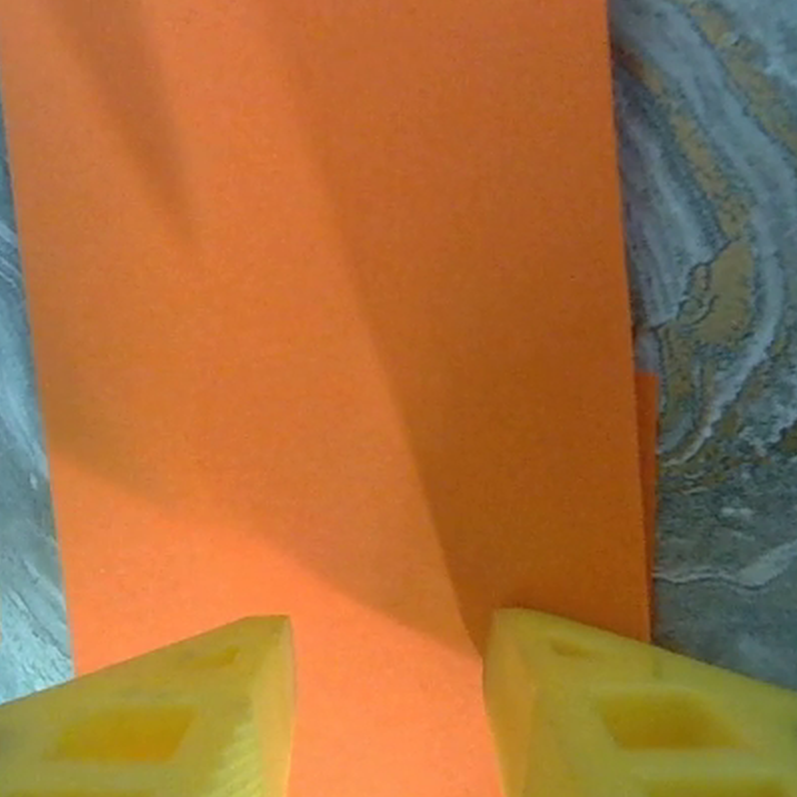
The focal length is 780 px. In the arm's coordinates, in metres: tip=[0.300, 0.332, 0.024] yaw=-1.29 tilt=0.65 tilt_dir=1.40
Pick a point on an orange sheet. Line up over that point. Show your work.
Orange sheet: pixel (309, 117)
Spot straight below the gripper: (424, 627)
Gap right in the image ≈ -0.013 m
Gap up in the image ≈ 0.063 m
Image right, in the arm's axes = (cos(yaw), sin(yaw)) = (cos(-1.29), sin(-1.29)) = (0.277, -0.961)
Image up, in the arm's axes = (-sin(yaw), cos(yaw)) = (0.961, 0.277)
Move = gap right × image right + gap up × image up = -0.013 × (0.277, -0.961) + 0.063 × (0.961, 0.277) = (0.057, 0.030) m
Target = tip + move = (0.300, 0.332) + (0.057, 0.030) = (0.357, 0.362) m
Distance to move = √(0.057² + 0.030²) = 0.064 m
Lined up before the move (within 0.02 m)? 0.064 ≥ 0.02, so no
